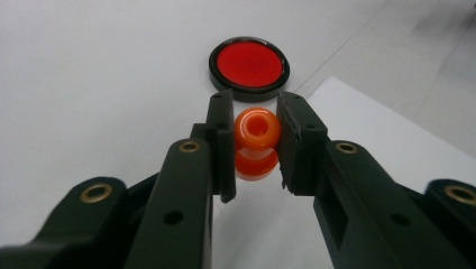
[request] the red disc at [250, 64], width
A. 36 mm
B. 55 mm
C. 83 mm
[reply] B.
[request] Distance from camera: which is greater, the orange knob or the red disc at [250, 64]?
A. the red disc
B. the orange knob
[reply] A.
